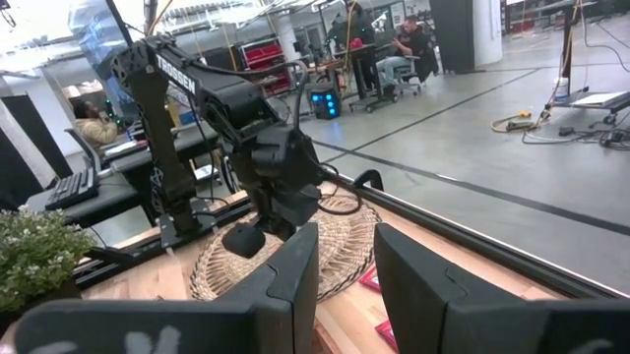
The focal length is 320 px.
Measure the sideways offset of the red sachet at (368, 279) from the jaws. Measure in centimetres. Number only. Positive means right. 6.6
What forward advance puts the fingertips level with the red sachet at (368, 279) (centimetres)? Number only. 29.2
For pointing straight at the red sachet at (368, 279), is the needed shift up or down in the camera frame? down
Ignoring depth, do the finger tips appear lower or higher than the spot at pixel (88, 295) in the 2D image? higher
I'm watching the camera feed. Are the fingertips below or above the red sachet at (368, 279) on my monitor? above
